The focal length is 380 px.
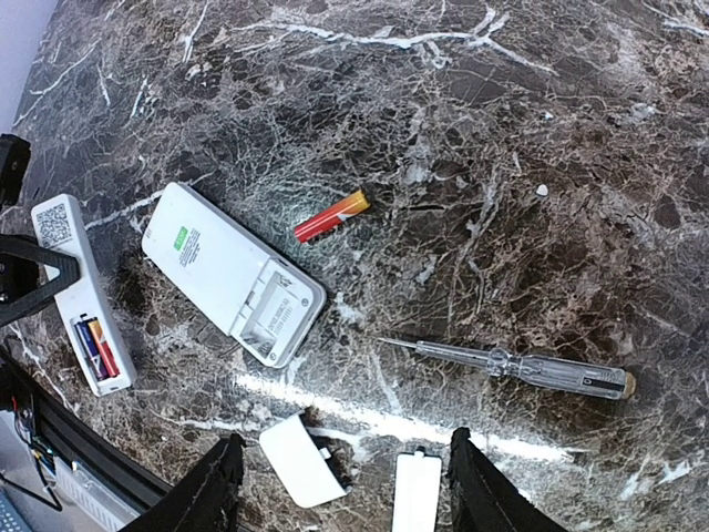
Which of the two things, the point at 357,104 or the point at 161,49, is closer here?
the point at 357,104

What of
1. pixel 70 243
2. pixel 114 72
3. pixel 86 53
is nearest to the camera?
pixel 70 243

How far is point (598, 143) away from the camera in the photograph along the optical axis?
0.503ft

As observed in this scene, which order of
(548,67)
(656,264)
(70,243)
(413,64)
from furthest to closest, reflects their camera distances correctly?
(70,243) → (413,64) → (548,67) → (656,264)

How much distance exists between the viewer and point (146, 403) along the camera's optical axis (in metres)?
0.258

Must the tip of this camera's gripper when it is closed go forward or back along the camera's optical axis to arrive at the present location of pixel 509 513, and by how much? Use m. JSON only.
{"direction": "back", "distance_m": 0.036}

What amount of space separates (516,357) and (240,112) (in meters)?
0.222

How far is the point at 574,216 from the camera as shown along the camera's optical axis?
6.22 inches

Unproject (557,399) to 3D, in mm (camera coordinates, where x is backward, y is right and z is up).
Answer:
(-156, 103, -64)

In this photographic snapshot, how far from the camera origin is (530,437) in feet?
0.522

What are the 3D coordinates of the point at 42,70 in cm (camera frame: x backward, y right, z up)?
(-41.3, -47.7, 31.0)

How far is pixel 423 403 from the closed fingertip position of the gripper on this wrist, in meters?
0.098

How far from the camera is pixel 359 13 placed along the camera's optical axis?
0.207m

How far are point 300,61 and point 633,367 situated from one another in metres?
0.259

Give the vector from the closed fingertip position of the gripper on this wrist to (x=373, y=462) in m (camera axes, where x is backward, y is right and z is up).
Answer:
(-0.095, 0.016, -0.055)

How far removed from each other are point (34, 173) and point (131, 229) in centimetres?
26.9

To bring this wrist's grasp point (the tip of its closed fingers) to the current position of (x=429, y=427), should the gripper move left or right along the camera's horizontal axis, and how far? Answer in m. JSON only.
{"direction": "right", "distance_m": 0.043}

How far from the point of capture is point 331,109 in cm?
21.0

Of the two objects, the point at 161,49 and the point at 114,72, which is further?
the point at 114,72

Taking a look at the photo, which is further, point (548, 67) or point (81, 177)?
point (81, 177)

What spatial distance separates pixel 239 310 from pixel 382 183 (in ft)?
0.343

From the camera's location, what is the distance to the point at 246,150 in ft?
0.758

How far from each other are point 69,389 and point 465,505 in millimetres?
398

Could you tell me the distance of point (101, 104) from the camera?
31.3 cm

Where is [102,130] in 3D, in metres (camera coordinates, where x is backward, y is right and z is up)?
(-0.305, -0.237, 0.134)

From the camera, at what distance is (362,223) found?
19.9 cm

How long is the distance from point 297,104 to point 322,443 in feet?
0.663
